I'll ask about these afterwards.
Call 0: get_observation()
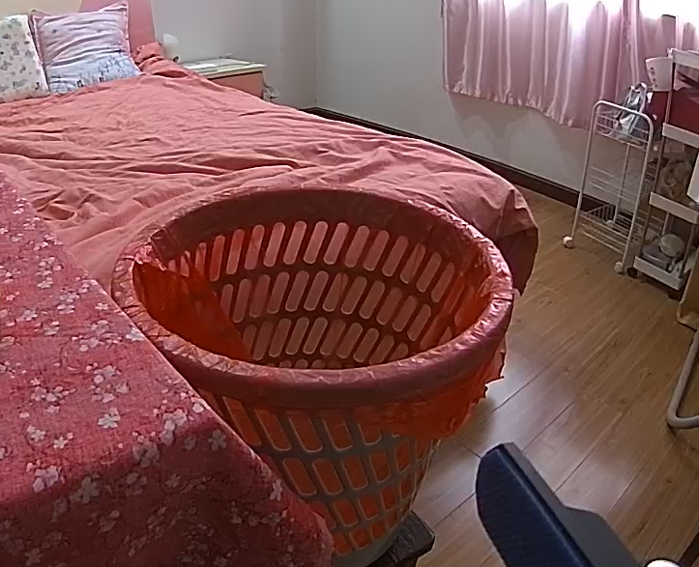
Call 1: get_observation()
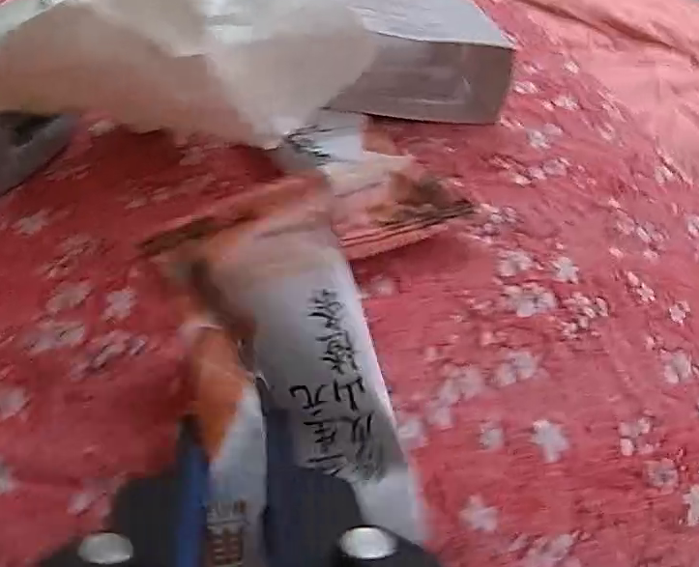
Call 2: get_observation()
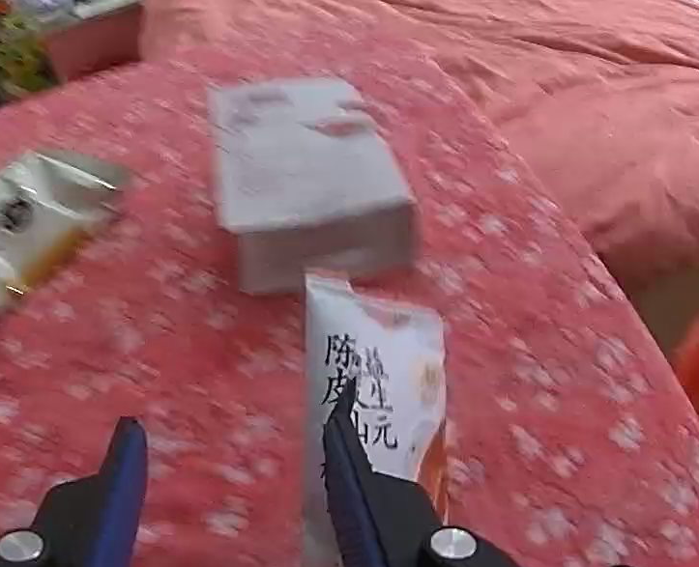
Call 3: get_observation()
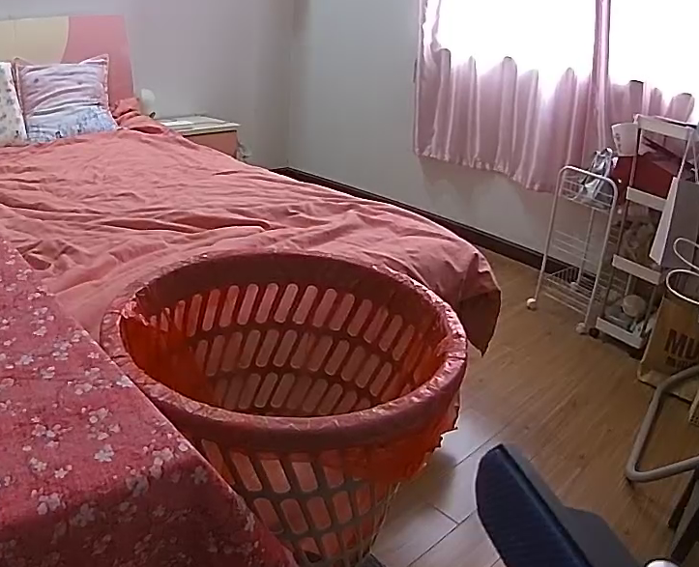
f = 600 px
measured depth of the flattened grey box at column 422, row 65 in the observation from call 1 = 19.6cm
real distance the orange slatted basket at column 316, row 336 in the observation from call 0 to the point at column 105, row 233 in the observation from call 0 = 56.3cm
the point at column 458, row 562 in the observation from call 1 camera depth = 11.1cm
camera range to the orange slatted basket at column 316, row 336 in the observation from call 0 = 57.7cm
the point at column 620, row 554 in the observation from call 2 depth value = 14.4cm
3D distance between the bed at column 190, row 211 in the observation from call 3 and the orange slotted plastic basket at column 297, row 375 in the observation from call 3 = 93.6cm
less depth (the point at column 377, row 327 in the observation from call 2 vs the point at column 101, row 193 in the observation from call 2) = the point at column 377, row 327 in the observation from call 2
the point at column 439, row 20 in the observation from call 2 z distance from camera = 115.8cm
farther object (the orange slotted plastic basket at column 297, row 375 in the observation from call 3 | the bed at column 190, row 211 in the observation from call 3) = the bed
